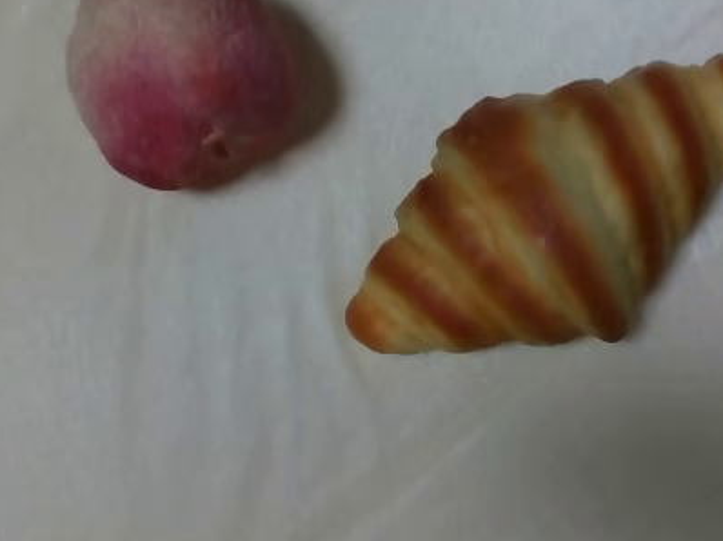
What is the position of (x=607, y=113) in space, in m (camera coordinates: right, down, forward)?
(0.076, -0.048, 0.338)

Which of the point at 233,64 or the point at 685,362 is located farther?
the point at 685,362

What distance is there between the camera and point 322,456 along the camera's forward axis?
36.7cm

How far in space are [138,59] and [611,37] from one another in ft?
0.538

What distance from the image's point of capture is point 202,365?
0.371m

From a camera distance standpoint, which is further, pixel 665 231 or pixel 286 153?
pixel 286 153

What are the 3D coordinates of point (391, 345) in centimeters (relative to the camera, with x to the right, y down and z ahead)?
(1.0, 2.4, 35.4)

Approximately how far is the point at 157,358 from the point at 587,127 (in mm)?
159

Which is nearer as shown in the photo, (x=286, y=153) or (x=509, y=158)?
(x=509, y=158)

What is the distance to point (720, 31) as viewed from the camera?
37.9 centimetres

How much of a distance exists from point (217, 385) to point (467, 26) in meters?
0.150

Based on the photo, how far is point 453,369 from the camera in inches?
14.50

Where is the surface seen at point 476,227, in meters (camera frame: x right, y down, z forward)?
(0.035, -0.013, 0.333)

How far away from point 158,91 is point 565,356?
0.519 ft

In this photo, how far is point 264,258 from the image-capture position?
1.226ft

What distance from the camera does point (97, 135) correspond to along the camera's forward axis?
0.335 meters

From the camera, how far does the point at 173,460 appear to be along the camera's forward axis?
368 mm

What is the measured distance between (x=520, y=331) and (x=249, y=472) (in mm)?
101

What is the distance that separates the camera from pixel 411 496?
36.5 centimetres

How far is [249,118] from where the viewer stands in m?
0.331
